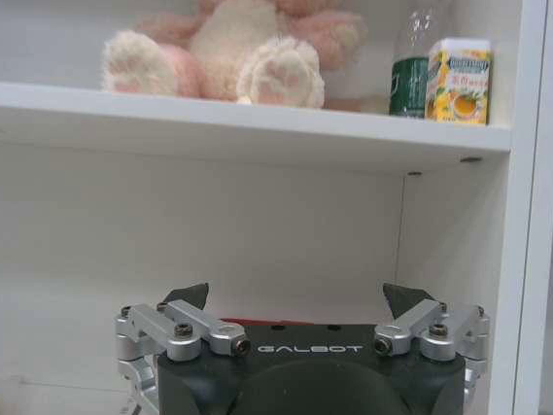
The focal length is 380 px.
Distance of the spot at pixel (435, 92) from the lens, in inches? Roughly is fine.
It's 13 in away.
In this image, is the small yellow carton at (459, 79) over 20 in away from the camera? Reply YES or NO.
NO
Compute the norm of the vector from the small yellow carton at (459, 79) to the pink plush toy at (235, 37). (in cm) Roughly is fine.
Roughly 22 cm in a straight line.
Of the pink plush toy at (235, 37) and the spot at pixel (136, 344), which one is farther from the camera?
The pink plush toy at (235, 37), I'd say.
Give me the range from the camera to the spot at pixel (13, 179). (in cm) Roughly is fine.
Maybe 52 cm.
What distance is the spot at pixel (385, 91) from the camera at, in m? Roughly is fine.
It's about 0.51 m away.
